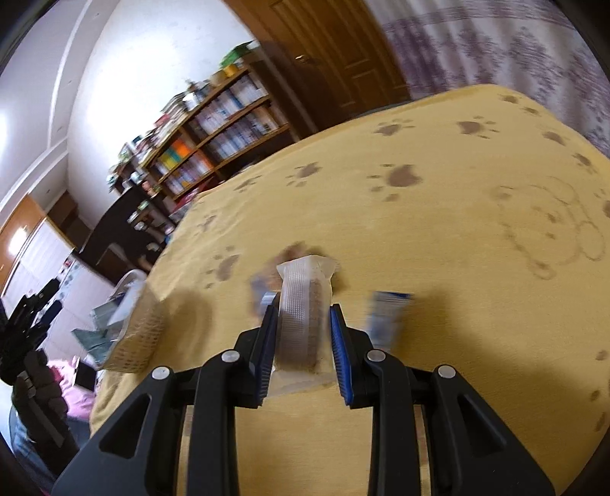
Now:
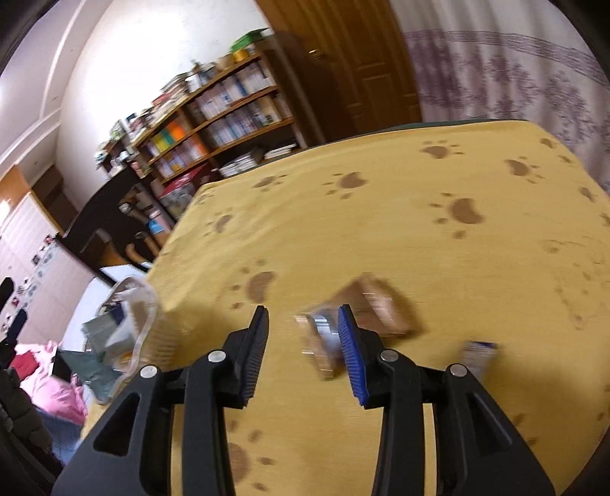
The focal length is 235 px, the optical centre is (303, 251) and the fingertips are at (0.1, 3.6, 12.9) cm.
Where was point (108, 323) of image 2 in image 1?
[111, 308]
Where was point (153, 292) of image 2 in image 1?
[149, 283]
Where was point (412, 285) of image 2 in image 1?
[340, 248]
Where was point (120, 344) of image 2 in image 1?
[119, 323]
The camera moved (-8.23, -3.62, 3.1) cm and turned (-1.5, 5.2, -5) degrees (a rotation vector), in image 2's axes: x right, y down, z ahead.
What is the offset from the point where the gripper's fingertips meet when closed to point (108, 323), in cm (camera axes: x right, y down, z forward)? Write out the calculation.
Same point in image 1: (111, 308)
Lens distortion: too large to triangulate
Estimated depth ≈ 21.2 cm
Right of the camera ≈ -25.0 cm
Down from the camera ≈ 9.2 cm
Offset = (right, down, depth) - fingertips = (-25.0, 9.2, 21.2) - (0.1, 3.6, 12.9) = (-25.1, 5.6, 8.3) cm
Would closing now pinch that exact spot? no
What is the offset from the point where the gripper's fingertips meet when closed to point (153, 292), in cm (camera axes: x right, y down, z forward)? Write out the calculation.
Same point in image 1: (149, 283)
Lens distortion: too large to triangulate
Estimated depth ≈ 22.1 cm
Right of the camera ≈ -16.8 cm
Down from the camera ≈ 4.6 cm
Offset = (right, down, depth) - fingertips = (-16.8, 4.6, 22.1) - (0.1, 3.6, 12.9) = (-16.9, 1.0, 9.2) cm
Would closing now pinch that exact spot? no
